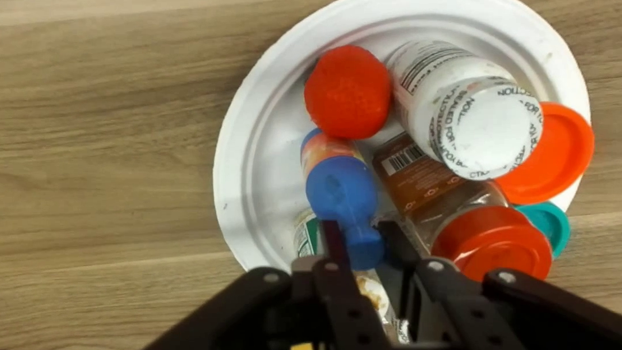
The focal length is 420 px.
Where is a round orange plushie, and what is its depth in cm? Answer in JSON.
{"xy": [348, 92], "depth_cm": 19.6}
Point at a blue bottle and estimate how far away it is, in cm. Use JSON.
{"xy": [342, 189], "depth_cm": 18.1}
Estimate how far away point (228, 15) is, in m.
0.216
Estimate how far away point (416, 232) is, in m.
0.188
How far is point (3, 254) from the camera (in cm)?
27.7
